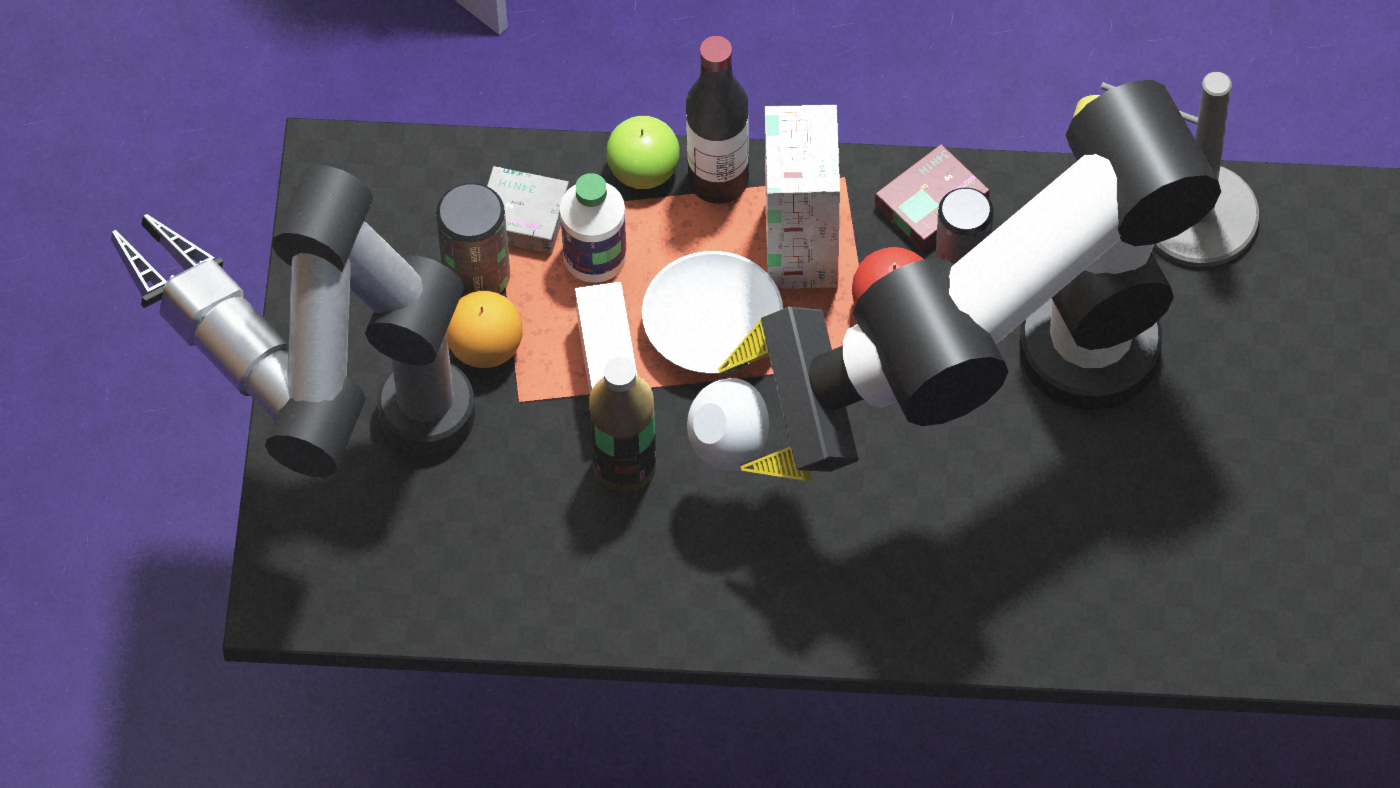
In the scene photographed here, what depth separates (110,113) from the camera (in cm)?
594.6

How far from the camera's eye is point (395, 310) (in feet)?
15.73

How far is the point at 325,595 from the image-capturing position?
4913 millimetres

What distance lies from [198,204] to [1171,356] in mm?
1347

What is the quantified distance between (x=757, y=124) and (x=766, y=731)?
76.8 cm

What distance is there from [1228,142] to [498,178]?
1.14 meters

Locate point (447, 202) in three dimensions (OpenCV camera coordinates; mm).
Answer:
(-242, -184, 4980)

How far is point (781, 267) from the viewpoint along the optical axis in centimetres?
503.4

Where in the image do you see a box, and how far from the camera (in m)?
[802, 196], 4.921 m

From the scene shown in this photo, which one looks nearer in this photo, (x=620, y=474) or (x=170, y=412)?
(x=620, y=474)

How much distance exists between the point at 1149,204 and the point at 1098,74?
1.26 metres

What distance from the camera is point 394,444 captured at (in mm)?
4986

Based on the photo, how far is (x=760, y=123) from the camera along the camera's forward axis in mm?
5928

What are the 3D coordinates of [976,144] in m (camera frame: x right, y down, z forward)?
(0.314, -0.284, 5.910)

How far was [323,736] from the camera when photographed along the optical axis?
5553 millimetres

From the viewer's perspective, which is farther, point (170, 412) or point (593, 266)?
point (170, 412)

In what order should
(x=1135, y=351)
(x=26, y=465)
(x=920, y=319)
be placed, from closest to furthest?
(x=920, y=319) → (x=1135, y=351) → (x=26, y=465)

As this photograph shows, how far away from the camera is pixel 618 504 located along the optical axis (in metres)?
4.96
